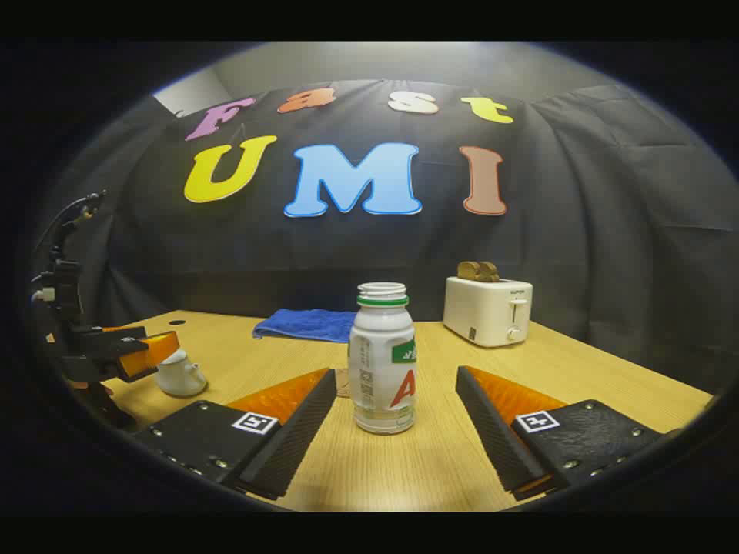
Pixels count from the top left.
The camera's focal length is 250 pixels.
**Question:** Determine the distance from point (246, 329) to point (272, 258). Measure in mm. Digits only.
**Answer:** 233

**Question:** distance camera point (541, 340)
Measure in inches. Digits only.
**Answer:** 17.0

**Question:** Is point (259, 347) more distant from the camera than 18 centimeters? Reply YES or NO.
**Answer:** YES

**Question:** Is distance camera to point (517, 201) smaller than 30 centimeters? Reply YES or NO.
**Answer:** NO

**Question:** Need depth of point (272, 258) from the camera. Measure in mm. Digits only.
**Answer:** 665

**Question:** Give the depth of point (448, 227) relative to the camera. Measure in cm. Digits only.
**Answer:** 62.8

